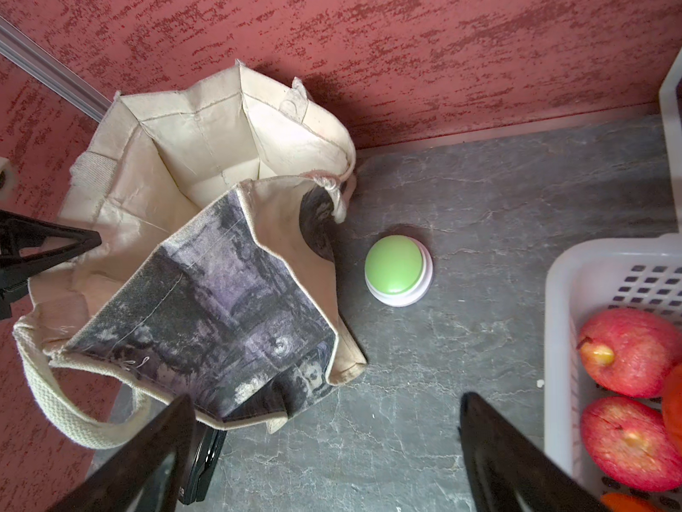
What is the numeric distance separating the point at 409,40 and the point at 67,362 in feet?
1.32

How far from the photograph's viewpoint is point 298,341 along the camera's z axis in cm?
28.4

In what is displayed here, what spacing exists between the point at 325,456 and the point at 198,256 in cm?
27.0

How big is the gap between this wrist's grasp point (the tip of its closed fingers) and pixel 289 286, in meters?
0.18

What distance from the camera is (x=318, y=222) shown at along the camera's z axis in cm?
36.1

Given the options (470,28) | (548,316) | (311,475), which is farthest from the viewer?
(311,475)

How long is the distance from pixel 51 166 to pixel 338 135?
1.710 feet

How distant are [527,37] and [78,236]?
49.1 centimetres

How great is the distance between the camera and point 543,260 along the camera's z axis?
1.056 ft

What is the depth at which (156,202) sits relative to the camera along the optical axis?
400mm

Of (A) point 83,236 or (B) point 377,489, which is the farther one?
(B) point 377,489

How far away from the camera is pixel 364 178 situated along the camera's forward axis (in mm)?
460

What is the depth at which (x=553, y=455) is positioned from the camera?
0.19 metres

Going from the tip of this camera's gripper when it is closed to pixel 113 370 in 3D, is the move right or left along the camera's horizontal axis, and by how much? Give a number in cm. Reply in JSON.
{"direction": "left", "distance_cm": 13.7}

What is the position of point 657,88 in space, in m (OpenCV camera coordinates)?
(0.344, -0.172, 0.332)

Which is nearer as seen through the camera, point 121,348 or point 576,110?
point 121,348

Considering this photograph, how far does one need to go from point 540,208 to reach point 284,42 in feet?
1.17

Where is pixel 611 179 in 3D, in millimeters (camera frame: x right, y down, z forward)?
(287, -77, 323)

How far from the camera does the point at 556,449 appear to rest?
0.625 feet

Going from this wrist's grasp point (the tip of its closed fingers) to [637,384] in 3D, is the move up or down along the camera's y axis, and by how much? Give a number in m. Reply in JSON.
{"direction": "down", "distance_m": 0.038}

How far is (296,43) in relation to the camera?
34.7 centimetres

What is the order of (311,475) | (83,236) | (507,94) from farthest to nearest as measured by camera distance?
(507,94) → (311,475) → (83,236)

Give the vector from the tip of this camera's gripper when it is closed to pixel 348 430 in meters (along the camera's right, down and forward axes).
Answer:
(0.014, 0.142, 0.247)

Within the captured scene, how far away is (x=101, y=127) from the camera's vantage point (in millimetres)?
365

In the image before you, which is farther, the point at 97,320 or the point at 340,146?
the point at 340,146

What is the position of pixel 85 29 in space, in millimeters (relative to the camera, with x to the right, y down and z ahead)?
(-364, -302, 377)

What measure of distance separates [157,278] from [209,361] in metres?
0.09
